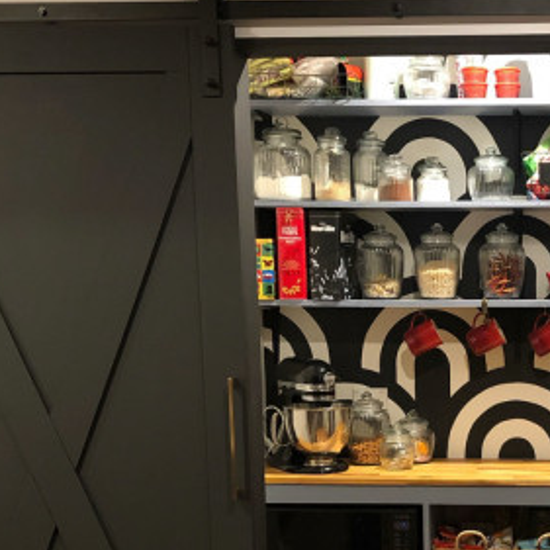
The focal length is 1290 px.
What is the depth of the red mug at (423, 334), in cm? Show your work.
Edges: (415, 314), (431, 351)
True size ~ 14.5 cm
Size in pixels = sqrt((431 - 415)**2 + (351 - 314)**2) = 40 px
Depth = focal length * true size / size in pixels = 1290 * 14.5 / 40 = 467.6 cm
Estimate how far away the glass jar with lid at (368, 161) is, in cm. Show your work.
Edges: (372, 130), (362, 201)
True size ~ 25.2 cm
Size in pixels = sqrt((372 - 362)**2 + (201 - 130)**2) = 72 px
Depth = focal length * true size / size in pixels = 1290 * 25.2 / 72 = 451.5 cm
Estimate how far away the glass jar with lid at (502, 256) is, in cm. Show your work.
Edges: (501, 223), (501, 299)
True size ~ 26.4 cm
Size in pixels = 299 - 223 = 76 px
Depth = focal length * true size / size in pixels = 1290 * 26.4 / 76 = 448.1 cm
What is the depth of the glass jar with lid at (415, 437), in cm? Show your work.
Edges: (408, 412), (430, 461)
True size ~ 19.3 cm
Size in pixels = sqrt((430 - 408)**2 + (461 - 412)**2) = 54 px
Depth = focal length * true size / size in pixels = 1290 * 19.3 / 54 = 461.1 cm
